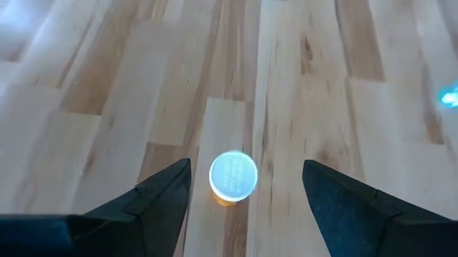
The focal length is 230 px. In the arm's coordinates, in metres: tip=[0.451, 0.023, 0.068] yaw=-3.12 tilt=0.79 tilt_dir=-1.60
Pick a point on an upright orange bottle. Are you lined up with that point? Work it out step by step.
Upright orange bottle: at (232, 177)
Where the gripper would land if lowered vertically: (247, 179)
Error right in the picture: about -0.008 m
Error up in the picture: about 0.001 m
Picture right, in the arm's axes = (cos(yaw), sin(yaw)) = (cos(-3.12), sin(-3.12)) = (-1.000, -0.022)
Picture up, in the arm's axes = (-sin(yaw), cos(yaw)) = (0.022, -1.000)
Move = error right * picture right + error up * picture up = -0.008 * (-1.000, -0.022) + 0.001 * (0.022, -1.000) = (0.008, -0.001) m
New position = tip + move = (0.451, 0.023) + (0.008, -0.001) = (0.459, 0.022) m
Length of the move = sqrt(0.008^2 + (-0.001)^2) = 0.008 m
Lined up (within 0.02 m)? 0.008 < 0.02, so yes
